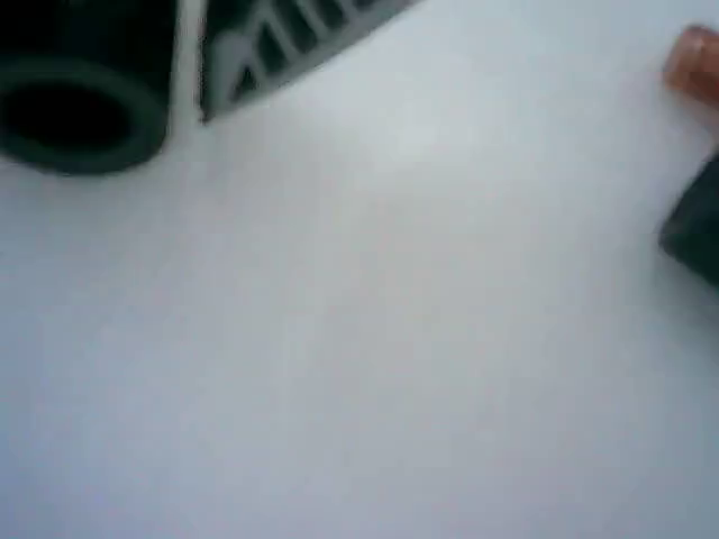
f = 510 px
| lens-to-point (229, 138) distance | 133 mm |
| point (713, 151) distance to camera | 128 mm |
| point (99, 213) z distance from camera | 144 mm |
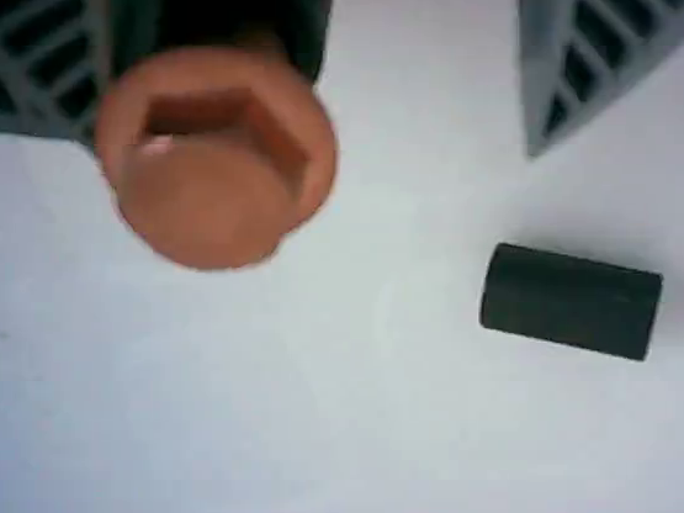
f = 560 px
| lens-to-point (63, 213) distance | 221 mm |
| point (369, 482) distance to camera | 220 mm |
| point (429, 12) z distance from camera | 295 mm |
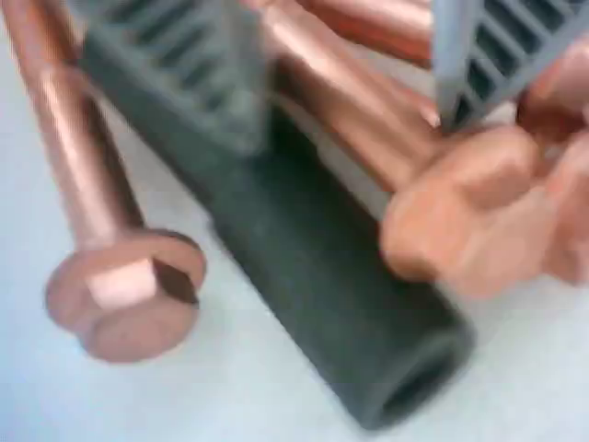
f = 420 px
| lens-to-point (282, 401) distance | 163 mm |
| point (18, 358) distance to camera | 152 mm |
| point (520, 304) z distance from camera | 148 mm |
